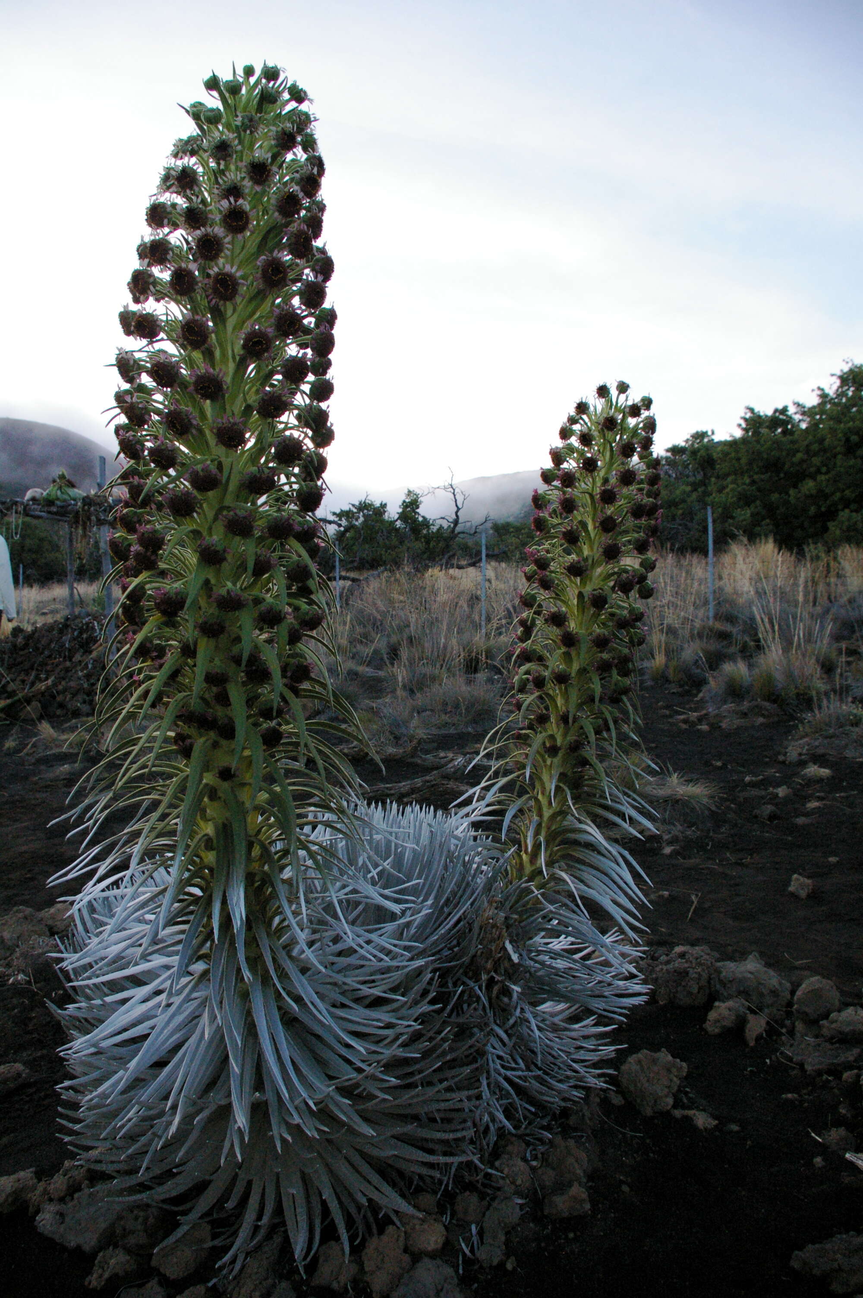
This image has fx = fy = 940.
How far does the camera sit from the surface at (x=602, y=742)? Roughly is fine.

1.7 metres

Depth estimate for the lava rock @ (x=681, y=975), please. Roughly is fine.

2.1 metres

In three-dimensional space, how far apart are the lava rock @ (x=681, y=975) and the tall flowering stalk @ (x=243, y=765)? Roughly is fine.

1.2 metres

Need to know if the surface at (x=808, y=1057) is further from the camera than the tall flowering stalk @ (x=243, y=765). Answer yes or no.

Yes

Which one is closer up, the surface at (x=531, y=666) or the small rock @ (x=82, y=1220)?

The small rock @ (x=82, y=1220)

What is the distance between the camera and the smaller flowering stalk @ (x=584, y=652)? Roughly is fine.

1.7 metres

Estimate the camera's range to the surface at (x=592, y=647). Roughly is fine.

1.7 metres

